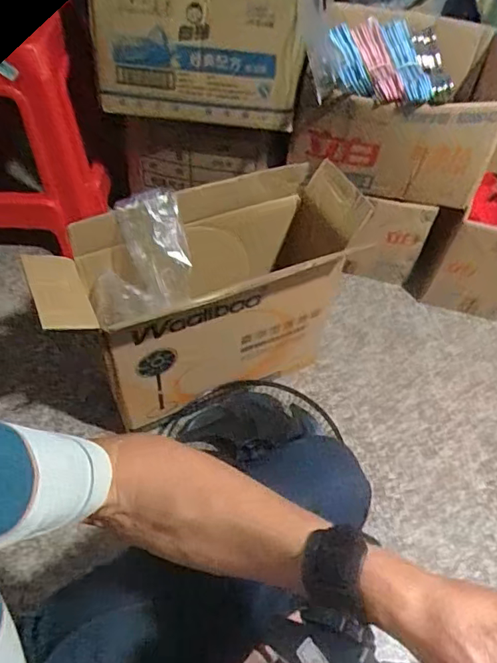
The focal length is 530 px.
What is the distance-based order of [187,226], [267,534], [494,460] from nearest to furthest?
[267,534], [187,226], [494,460]

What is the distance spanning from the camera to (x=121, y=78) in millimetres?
966

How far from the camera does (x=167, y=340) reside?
82.9 cm

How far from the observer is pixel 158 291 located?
0.836 m

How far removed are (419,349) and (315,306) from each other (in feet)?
1.166

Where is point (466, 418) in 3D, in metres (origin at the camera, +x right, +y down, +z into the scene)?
(0.446, 0.178, 1.076)

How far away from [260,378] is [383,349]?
1.010ft

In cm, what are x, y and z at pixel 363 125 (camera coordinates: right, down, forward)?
(20.4, -36.5, 93.6)

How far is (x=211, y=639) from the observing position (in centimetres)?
46.8

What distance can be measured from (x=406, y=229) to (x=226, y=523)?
0.936 metres

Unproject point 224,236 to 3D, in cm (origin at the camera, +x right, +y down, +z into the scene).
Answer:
(-4.2, -16.6, 91.6)

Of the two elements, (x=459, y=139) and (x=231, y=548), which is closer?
(x=231, y=548)

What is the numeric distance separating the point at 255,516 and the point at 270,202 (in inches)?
26.26

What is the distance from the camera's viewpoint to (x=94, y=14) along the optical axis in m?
0.890

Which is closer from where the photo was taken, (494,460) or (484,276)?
(494,460)

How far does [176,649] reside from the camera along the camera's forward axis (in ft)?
1.521

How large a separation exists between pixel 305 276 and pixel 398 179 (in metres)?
0.339

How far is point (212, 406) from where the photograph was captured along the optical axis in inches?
40.54

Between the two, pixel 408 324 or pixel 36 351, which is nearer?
pixel 36 351

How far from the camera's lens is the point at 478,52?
108.8 cm

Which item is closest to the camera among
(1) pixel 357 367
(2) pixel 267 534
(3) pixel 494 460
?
(2) pixel 267 534

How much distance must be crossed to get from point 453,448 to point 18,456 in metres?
0.911

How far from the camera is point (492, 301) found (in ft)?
3.884
